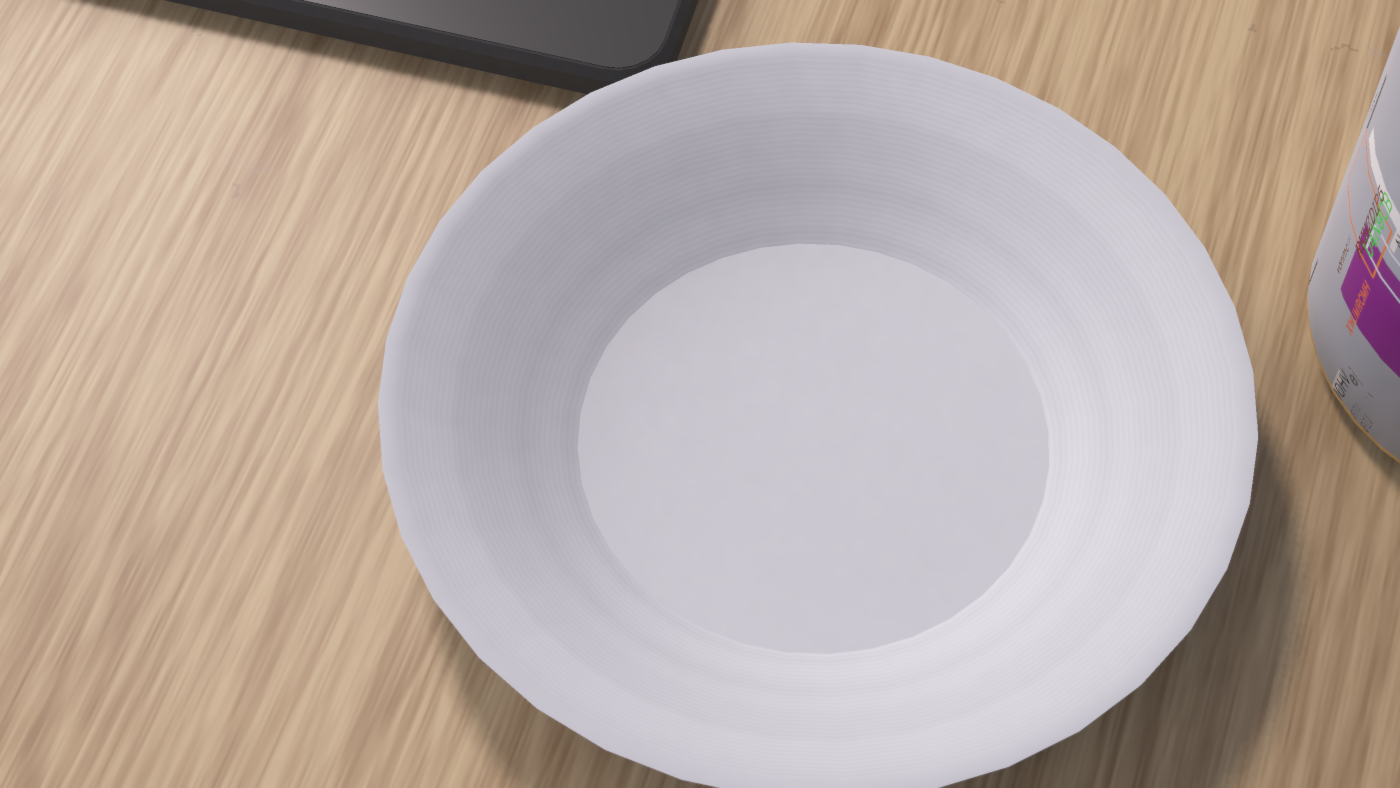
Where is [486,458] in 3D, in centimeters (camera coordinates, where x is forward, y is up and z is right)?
(40.0, -1.0, -3.4)

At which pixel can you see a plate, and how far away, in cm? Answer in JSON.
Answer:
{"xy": [817, 420], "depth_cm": 41.4}

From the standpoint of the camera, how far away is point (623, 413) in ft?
1.360

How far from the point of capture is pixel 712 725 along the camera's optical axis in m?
0.373

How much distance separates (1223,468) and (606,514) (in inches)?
3.89

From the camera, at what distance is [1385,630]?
398 millimetres

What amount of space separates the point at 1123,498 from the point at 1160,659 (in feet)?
0.111

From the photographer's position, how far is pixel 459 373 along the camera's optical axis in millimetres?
405

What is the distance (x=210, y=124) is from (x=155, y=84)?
14 millimetres

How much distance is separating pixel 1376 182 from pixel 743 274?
10.8 centimetres

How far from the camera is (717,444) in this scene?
1.350ft

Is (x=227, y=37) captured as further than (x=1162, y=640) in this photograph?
Yes

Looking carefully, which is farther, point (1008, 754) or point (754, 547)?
point (754, 547)

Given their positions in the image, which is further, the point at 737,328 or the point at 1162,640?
the point at 737,328

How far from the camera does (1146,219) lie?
41.5 cm

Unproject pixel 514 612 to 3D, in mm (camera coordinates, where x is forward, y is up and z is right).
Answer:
(382, -34, -29)

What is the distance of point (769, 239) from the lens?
43.1 centimetres

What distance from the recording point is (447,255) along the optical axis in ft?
1.351
